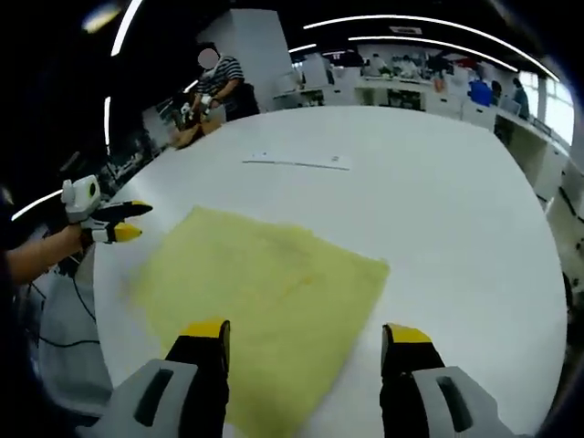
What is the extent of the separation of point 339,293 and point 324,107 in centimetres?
93.0

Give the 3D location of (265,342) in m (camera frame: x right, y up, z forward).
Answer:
(-0.033, -0.100, 0.156)

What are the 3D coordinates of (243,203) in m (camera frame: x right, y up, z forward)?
(-0.105, 0.055, 0.332)

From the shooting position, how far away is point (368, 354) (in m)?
0.134

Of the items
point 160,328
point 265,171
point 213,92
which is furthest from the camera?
point 213,92

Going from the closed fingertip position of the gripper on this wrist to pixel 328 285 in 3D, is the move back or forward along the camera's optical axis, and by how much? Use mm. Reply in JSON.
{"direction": "forward", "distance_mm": 57}

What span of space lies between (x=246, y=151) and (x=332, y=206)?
40.5 centimetres

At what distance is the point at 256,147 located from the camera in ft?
1.778

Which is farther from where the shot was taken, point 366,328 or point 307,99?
point 307,99

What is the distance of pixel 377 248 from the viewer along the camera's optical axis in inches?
8.13

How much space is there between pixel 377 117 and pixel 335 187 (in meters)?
0.478

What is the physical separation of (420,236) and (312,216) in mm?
145

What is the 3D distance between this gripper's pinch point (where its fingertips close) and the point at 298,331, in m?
0.046

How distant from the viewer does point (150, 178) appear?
78.2cm

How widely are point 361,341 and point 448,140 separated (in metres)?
0.544

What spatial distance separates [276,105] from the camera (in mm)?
2382

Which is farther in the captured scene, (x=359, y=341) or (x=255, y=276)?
(x=255, y=276)

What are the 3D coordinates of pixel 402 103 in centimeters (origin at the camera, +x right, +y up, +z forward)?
(202.9, 261.7, 283.9)

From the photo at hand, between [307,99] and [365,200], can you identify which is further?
[307,99]

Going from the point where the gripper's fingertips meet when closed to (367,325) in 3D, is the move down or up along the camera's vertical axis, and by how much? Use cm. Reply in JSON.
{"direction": "down", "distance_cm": 2.7}

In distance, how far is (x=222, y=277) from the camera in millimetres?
219

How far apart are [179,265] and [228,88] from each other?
1.542 meters

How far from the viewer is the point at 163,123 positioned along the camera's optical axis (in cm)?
366.8

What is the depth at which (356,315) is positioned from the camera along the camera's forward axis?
15.8 cm

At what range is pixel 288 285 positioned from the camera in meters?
0.194

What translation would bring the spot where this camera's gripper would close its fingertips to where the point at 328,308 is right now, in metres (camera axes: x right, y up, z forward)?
(0.013, -0.014, 0.040)

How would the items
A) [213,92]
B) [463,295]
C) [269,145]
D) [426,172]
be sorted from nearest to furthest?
[463,295]
[426,172]
[269,145]
[213,92]
